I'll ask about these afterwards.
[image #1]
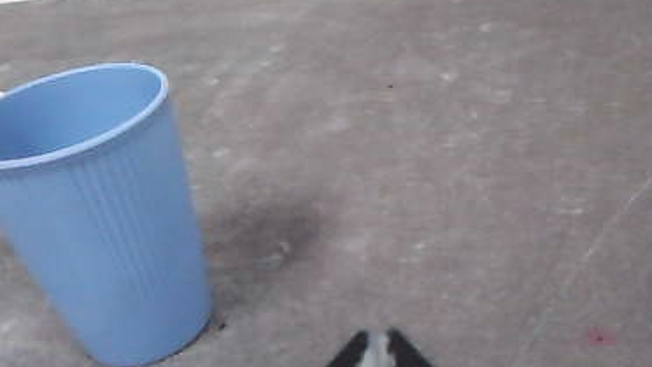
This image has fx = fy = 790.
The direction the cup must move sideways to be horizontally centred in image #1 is right.
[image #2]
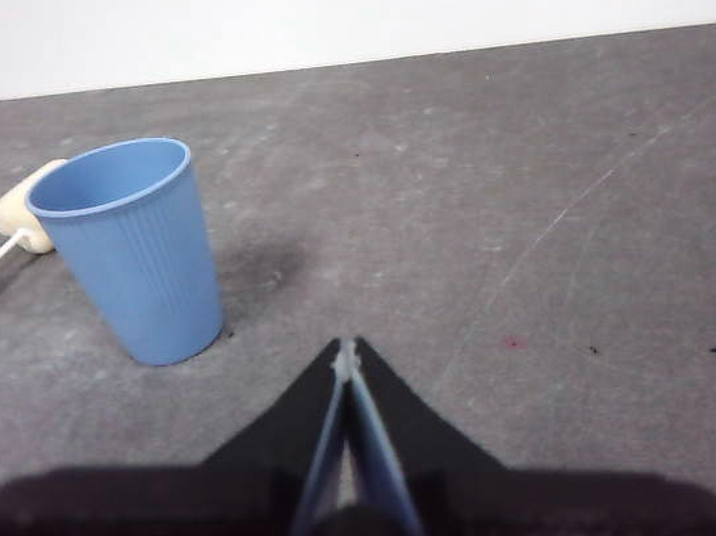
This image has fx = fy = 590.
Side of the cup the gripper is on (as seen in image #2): right
